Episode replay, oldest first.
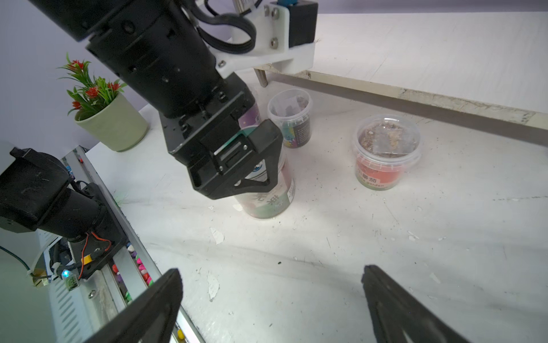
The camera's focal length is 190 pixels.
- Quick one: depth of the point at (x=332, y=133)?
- approximately 31.6 centimetres
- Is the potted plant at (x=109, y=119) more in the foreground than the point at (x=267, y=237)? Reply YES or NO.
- NO
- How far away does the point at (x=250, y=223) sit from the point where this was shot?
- approximately 26.6 centimetres
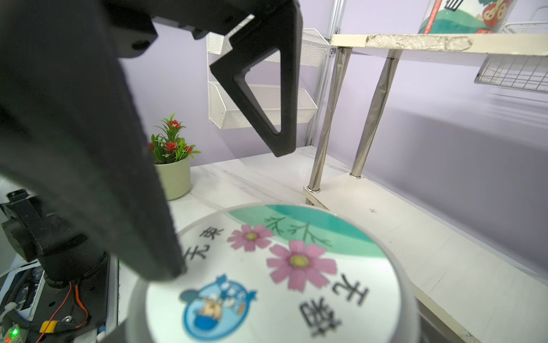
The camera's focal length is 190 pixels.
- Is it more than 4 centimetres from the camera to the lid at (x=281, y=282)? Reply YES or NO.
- YES
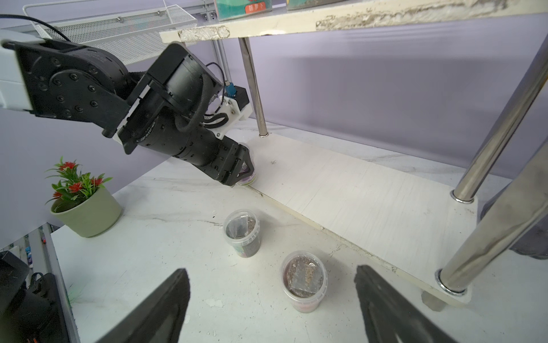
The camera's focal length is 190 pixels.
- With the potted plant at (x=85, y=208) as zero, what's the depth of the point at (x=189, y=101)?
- approximately -21.8 centimetres
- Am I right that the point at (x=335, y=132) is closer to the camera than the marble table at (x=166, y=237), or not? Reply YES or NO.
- NO
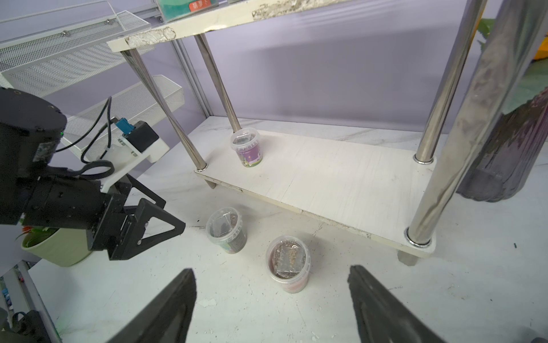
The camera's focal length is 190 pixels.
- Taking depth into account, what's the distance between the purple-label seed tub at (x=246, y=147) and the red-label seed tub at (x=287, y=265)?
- approximately 23.1 centimetres
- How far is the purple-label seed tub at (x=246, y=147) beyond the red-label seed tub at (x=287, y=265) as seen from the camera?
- approximately 12.7 centimetres
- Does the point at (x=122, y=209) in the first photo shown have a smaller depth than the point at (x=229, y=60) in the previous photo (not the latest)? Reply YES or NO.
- YES
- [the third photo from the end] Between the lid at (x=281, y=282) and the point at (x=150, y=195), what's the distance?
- approximately 3.9 centimetres
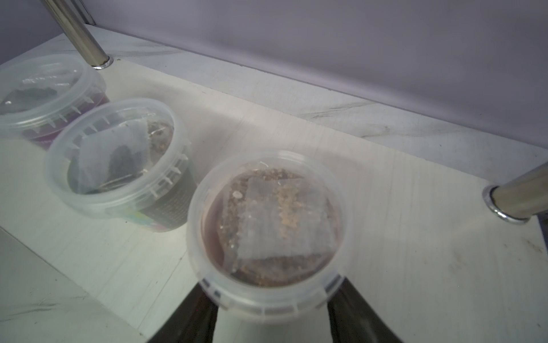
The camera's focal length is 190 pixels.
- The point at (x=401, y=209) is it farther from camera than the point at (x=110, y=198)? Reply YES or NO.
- YES
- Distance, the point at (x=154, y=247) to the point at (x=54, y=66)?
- approximately 14.9 centimetres
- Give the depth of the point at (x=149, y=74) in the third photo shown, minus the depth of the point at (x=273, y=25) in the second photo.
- 9.3 centimetres
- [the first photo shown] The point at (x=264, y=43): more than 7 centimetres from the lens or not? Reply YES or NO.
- YES
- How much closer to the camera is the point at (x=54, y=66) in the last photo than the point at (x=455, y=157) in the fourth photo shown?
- 2.8 centimetres
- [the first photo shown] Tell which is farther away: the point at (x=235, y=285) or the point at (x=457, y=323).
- the point at (x=235, y=285)
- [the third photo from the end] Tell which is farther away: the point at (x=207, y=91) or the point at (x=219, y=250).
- the point at (x=219, y=250)
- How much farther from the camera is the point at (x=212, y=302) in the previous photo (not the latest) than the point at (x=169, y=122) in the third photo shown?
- 10.1 centimetres
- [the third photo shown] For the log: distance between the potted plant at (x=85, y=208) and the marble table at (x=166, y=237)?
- approximately 19.1 centimetres
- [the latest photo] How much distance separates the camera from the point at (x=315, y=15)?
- approximately 29.6 centimetres
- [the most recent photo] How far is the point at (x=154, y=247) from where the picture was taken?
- approximately 13.8 centimetres
